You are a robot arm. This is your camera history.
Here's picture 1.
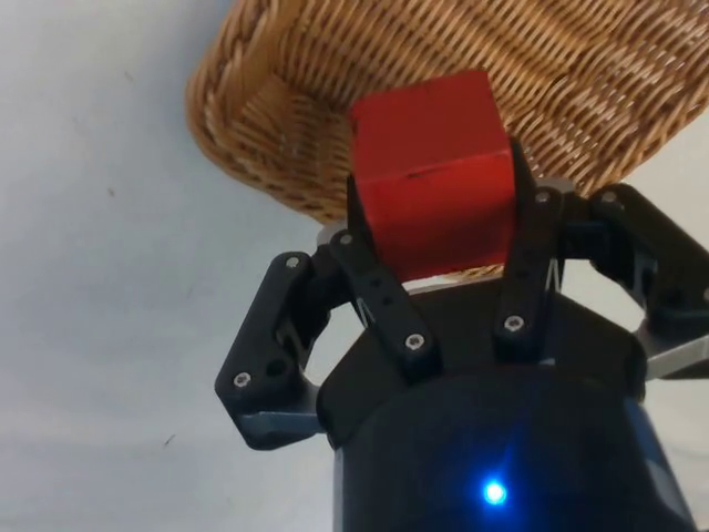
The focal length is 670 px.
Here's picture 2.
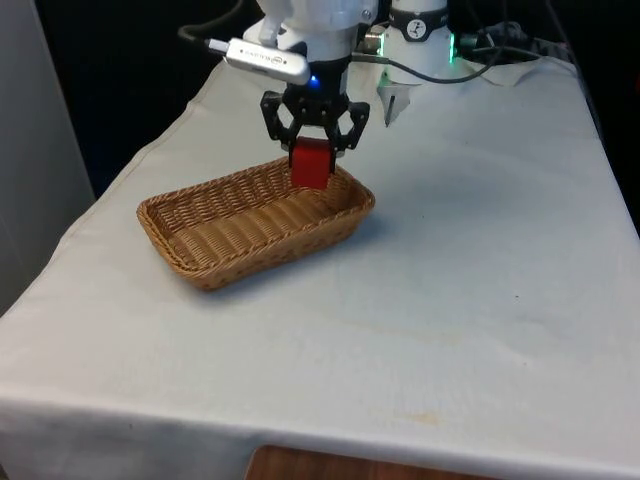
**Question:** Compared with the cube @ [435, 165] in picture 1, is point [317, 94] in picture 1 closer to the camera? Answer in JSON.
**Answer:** {"estimate": false}

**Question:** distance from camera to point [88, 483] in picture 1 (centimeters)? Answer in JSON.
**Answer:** {"estimate_cm": 56.3}

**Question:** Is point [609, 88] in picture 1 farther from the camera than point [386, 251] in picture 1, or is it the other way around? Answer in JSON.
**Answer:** {"estimate": "point [609, 88] in picture 1"}

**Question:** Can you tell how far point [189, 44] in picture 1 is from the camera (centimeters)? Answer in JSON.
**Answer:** {"estimate_cm": 30.8}

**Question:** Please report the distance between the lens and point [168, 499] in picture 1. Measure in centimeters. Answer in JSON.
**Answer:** {"estimate_cm": 60.5}

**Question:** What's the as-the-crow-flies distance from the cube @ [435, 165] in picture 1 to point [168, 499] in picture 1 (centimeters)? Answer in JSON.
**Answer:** {"estimate_cm": 52.2}

